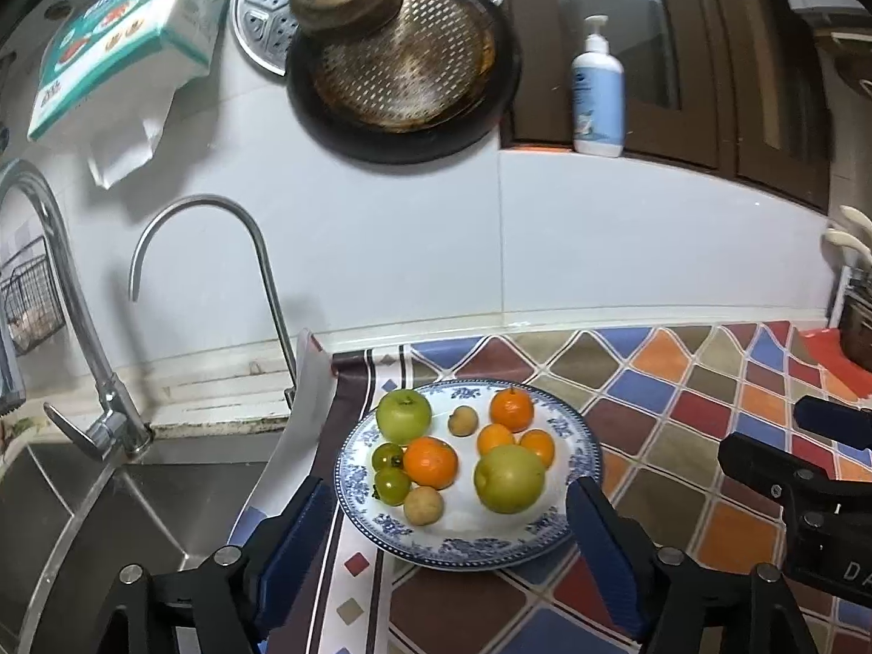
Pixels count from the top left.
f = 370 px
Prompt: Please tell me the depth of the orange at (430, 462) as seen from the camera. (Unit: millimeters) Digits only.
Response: 265

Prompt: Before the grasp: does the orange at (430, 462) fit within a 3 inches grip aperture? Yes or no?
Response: Yes

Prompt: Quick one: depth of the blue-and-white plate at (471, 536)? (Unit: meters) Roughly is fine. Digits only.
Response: 0.24

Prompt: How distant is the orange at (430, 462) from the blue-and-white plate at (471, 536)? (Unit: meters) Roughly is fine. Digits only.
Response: 0.06

